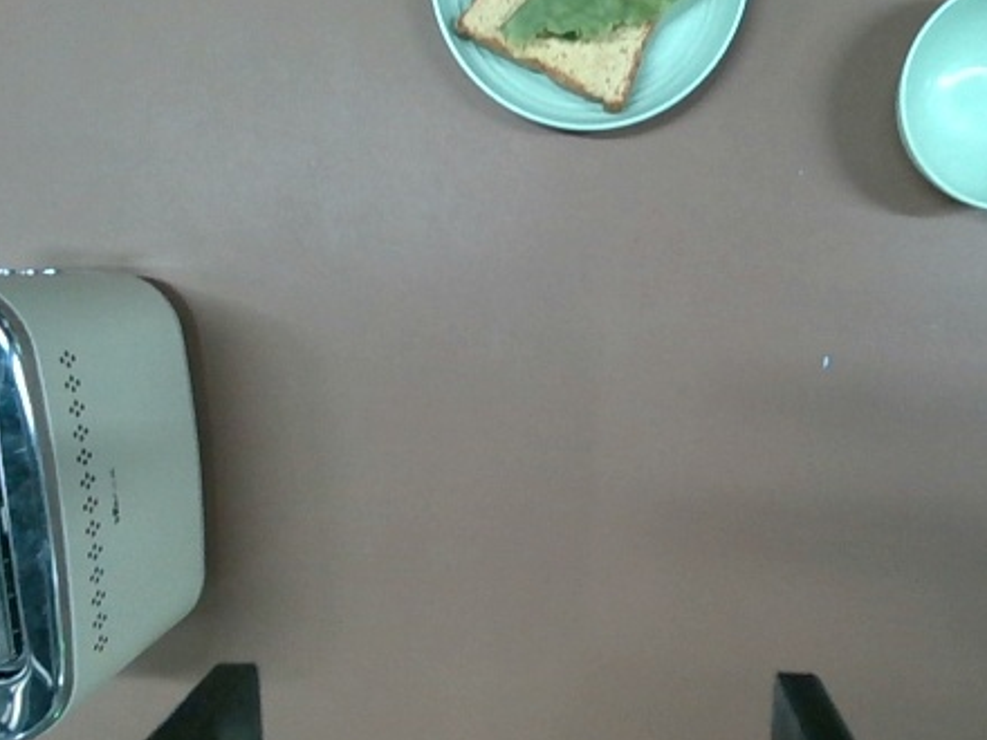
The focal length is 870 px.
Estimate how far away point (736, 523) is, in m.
0.60
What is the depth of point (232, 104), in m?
0.57
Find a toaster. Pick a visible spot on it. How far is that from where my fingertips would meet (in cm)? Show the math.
Where the fingertips would meet: at (517, 719), depth ≈ 16.4 cm
Toaster: at (19, 398), depth ≈ 42.8 cm
Ahead = object depth − fingertip depth = 42.8 − 16.4 = 26.4 cm
Right of the fingertips ≈ -26.4 cm
Down from the fingertips ≈ -5.9 cm
Straight-line distance = √(ahead² + right² + down²) = √(26.4² + (-26.4)² + (-5.9)²) = 37.8 cm
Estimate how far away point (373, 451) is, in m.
0.60
